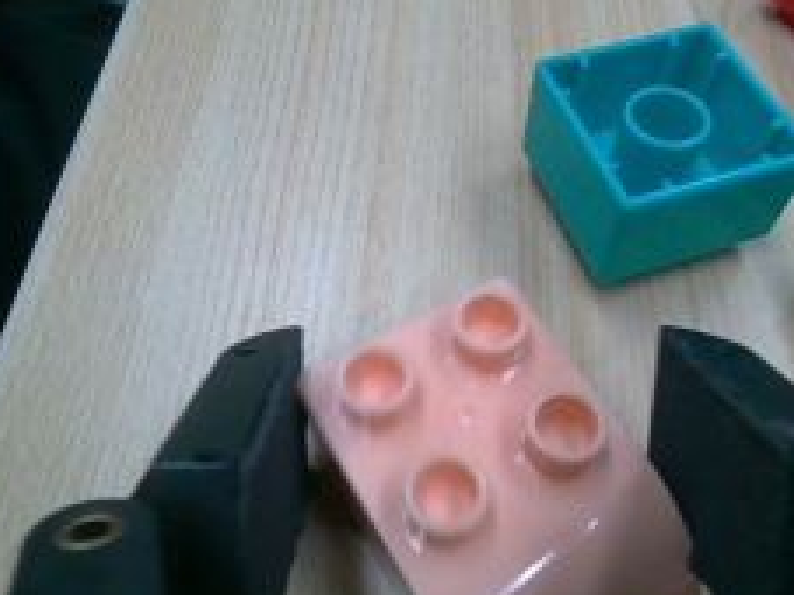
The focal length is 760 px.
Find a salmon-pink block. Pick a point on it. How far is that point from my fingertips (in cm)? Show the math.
Where the fingertips would meet: pixel (475, 377), depth ~ 11.2 cm
Salmon-pink block: pixel (512, 495), depth ~ 8.7 cm
Forward = object depth - fingertip depth = 8.7 - 11.2 = -2.5 cm
Right of the fingertips ~ 0.2 cm
Down from the fingertips ~ 1.2 cm
Total distance = sqrt(forward**2 + right**2 + down**2) = sqrt((-2.5)**2 + 0.2**2 + 1.2**2) = 2.8 cm
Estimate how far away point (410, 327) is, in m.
0.097
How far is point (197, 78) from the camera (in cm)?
15.0
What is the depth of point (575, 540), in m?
0.086
